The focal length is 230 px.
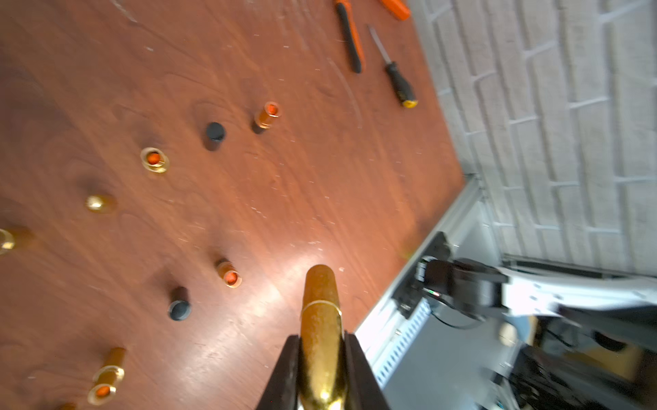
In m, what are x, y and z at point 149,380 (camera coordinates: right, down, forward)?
(-0.204, 0.187, 0.251)

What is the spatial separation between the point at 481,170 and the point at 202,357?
27.97 inches

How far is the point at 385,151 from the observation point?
17.80 inches

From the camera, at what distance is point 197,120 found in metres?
0.279

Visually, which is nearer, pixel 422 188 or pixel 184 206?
pixel 184 206

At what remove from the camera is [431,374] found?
51.9cm

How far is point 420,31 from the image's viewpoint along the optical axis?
0.542m

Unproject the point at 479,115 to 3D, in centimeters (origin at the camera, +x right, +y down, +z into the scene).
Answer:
(35.3, -19.6, 55.5)

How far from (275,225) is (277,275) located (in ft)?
0.224

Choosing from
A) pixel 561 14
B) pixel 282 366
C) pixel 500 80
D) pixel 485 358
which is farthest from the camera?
pixel 485 358

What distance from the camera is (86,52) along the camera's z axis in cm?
22.7

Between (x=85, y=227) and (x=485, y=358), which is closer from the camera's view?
(x=85, y=227)

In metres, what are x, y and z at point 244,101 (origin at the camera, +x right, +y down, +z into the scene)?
(-0.113, -0.129, 0.309)

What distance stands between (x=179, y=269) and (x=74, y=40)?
9.38 inches

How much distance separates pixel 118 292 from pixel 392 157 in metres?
0.451

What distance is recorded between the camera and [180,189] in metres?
0.268

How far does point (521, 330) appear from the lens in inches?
28.53

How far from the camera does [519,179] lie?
1.871 feet

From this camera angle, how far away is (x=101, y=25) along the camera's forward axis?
0.234 m

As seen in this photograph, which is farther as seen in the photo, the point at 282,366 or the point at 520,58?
the point at 520,58

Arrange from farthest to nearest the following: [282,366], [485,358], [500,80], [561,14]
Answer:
[485,358] > [500,80] > [561,14] > [282,366]

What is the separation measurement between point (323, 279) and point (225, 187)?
0.231m

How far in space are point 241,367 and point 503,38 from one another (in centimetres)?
69.2
